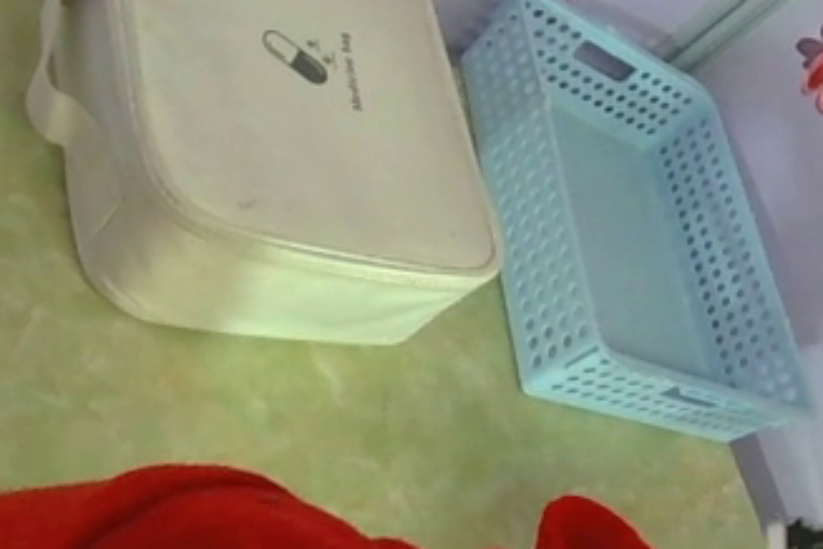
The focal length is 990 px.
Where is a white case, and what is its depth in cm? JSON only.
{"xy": [252, 112], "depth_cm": 49.5}
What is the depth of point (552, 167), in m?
0.689
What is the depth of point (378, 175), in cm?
53.5
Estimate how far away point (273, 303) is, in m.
0.511
